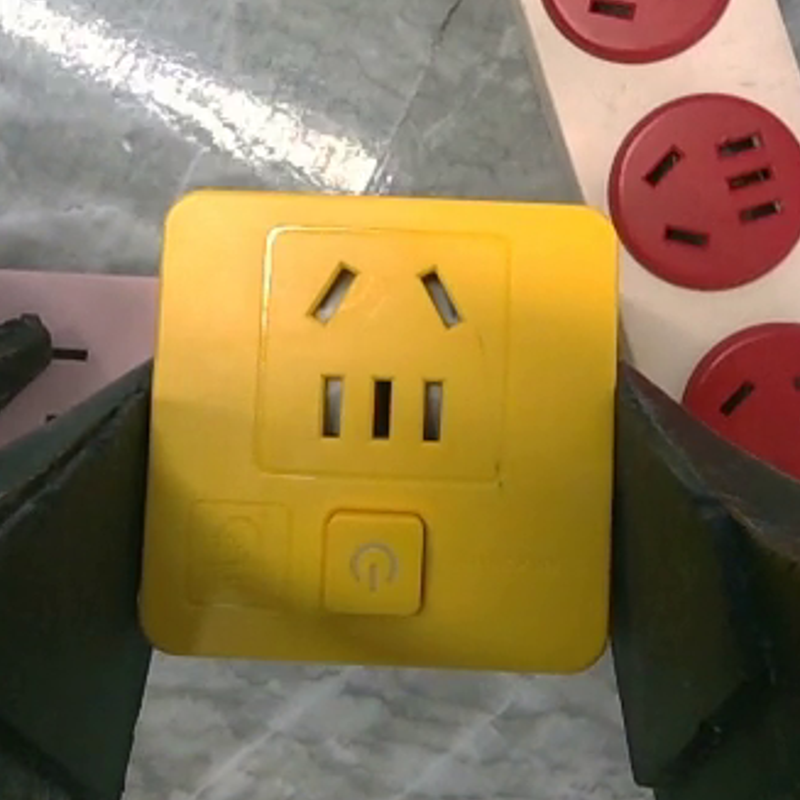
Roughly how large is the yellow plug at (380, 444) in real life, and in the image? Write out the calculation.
Physical size ≈ 5.7 cm
Edges: (371, 661), (392, 199)
Size in the image = sqrt((392 - 371)^2 + (661 - 199)^2) = 462 px
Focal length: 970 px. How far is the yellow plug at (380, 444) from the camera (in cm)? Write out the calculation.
Depth = focal length * physical size / size in the image = 970 * 5.7 / 462 = 12.0 cm
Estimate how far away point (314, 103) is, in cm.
21.3
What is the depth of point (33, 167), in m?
0.214
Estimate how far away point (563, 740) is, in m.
0.208
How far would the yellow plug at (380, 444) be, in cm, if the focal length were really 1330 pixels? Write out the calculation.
Depth = focal length * physical size / size in the image = 1330 * 5.7 / 462 = 16.4 cm
